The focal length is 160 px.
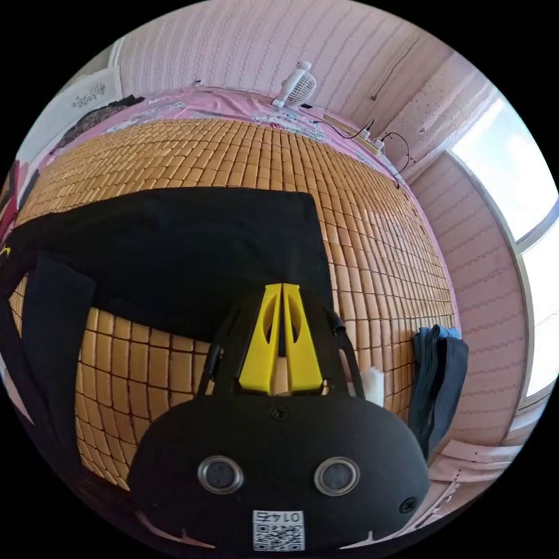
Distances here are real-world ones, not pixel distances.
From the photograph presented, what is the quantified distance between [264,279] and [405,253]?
14.64 inches

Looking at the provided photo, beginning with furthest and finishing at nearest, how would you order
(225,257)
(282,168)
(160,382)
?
(282,168) > (225,257) > (160,382)

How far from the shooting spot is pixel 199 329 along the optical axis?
0.501 feet

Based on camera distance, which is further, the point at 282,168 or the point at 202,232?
the point at 282,168

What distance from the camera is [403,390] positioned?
0.661 feet

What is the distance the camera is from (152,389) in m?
0.12

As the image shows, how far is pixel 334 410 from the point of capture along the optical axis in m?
0.04

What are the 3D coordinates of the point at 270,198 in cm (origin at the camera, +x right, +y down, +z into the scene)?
(-1.7, -14.2, 24.5)

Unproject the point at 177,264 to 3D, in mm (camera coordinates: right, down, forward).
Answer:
(-120, -24, 166)

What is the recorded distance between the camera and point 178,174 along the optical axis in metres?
0.22

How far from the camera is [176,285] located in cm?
15.8

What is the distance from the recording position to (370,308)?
232mm

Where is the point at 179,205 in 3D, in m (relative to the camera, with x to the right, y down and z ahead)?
(-0.146, -0.114, 0.192)

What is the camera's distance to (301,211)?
25.5 cm

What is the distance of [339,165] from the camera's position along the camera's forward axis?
39.5cm

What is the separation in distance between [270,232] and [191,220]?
0.359 ft

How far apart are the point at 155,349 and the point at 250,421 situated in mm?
151

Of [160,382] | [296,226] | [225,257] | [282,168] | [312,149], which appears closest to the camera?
[160,382]

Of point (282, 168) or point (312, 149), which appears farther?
point (312, 149)

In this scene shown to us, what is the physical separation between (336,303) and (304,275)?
0.06 m

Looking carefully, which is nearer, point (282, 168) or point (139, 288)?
point (139, 288)

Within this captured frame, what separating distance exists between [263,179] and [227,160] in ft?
0.31

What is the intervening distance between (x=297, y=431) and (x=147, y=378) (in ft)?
0.56
